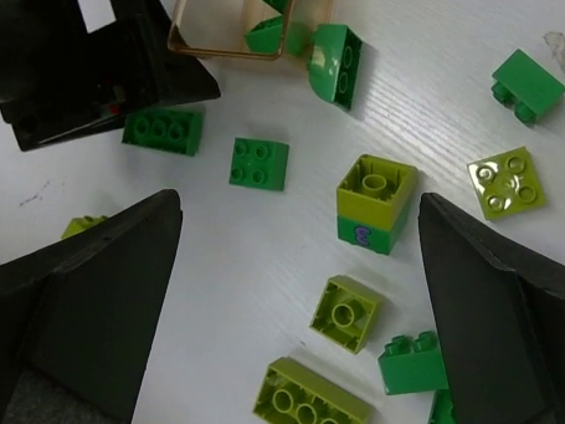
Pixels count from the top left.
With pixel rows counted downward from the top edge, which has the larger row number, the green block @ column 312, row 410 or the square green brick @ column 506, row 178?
the green block
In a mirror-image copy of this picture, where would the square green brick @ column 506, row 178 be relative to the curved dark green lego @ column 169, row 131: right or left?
left
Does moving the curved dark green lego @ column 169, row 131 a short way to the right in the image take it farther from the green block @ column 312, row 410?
no
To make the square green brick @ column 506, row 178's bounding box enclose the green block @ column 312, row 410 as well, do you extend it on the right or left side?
left
